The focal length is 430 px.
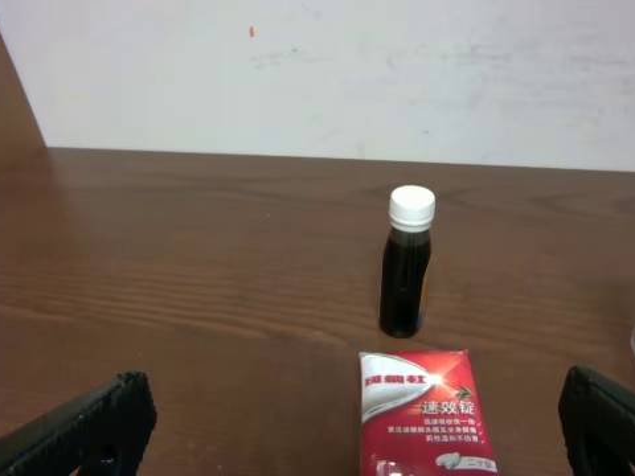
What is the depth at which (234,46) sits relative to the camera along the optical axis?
1.836ft

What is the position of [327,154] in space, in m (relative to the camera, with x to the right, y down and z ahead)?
(0.015, -0.120, 0.617)

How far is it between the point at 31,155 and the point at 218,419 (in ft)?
1.98

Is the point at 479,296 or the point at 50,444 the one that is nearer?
the point at 50,444

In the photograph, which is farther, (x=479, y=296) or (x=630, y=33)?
(x=630, y=33)

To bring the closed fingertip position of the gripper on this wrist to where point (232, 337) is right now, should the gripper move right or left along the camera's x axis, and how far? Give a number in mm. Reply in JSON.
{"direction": "left", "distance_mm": 71}

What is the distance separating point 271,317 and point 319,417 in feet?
0.33

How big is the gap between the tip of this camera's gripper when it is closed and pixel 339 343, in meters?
0.24

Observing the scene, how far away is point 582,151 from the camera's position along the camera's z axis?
1.773 feet

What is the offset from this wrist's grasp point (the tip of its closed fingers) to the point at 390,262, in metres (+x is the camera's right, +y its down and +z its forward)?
(0.045, -0.017, 0.199)

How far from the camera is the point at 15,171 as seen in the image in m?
0.63

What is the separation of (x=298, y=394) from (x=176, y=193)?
34.6 cm

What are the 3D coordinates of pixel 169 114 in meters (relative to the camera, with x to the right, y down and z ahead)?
(-0.210, -0.178, 0.632)

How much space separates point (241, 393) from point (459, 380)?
0.14 meters

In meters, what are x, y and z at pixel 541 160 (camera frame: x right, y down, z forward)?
(0.303, -0.105, 0.559)

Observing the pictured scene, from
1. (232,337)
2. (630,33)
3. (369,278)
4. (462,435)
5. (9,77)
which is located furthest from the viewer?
(9,77)

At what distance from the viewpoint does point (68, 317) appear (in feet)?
1.21

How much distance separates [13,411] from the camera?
29.3cm

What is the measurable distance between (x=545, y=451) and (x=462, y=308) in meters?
0.13

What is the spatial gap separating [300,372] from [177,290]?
0.15 metres

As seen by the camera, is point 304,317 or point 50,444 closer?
point 50,444

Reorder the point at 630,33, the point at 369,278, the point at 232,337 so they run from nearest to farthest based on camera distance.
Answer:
the point at 232,337 < the point at 369,278 < the point at 630,33

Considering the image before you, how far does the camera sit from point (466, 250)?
41.8 centimetres

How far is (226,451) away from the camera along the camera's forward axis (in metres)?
0.26

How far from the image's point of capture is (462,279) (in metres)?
0.38

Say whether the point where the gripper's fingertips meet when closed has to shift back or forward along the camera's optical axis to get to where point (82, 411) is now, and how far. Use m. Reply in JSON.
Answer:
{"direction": "back", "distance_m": 0.019}

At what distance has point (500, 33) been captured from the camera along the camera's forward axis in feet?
1.60
